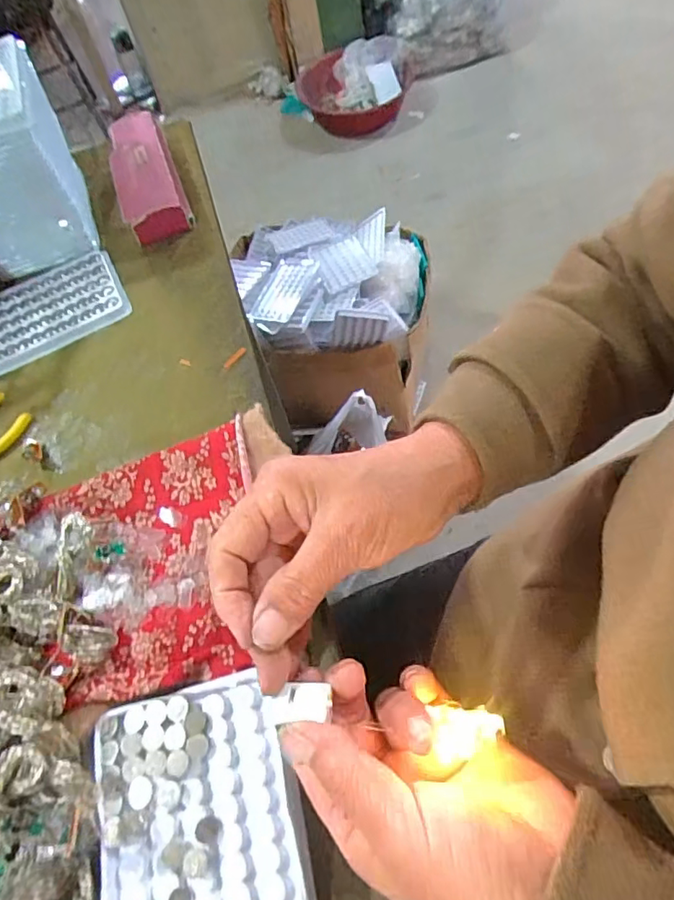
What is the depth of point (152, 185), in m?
0.513
